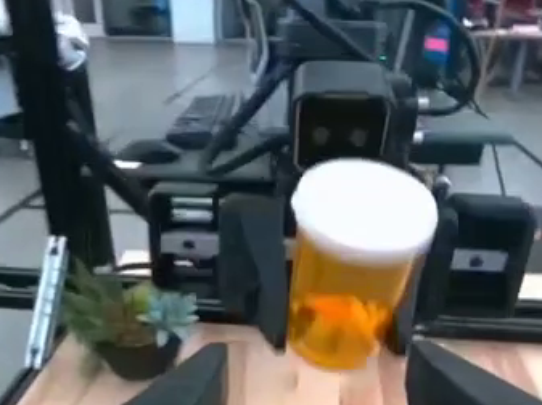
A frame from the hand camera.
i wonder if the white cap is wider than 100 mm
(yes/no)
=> No.
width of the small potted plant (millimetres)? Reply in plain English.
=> Looks like 118 mm.
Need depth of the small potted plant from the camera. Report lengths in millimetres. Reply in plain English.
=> About 505 mm.
